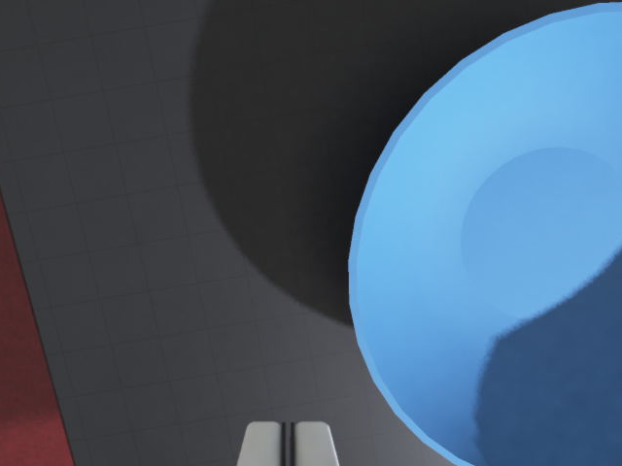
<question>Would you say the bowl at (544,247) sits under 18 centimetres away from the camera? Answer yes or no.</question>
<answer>No</answer>
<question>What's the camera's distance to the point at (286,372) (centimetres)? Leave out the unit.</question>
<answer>31.6</answer>
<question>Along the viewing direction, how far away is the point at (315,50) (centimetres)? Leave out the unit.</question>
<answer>28.2</answer>
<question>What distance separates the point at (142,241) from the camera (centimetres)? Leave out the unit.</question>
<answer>29.7</answer>
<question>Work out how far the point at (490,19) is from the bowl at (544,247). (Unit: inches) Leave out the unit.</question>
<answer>3.9</answer>
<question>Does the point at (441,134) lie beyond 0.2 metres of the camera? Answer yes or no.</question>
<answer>Yes</answer>
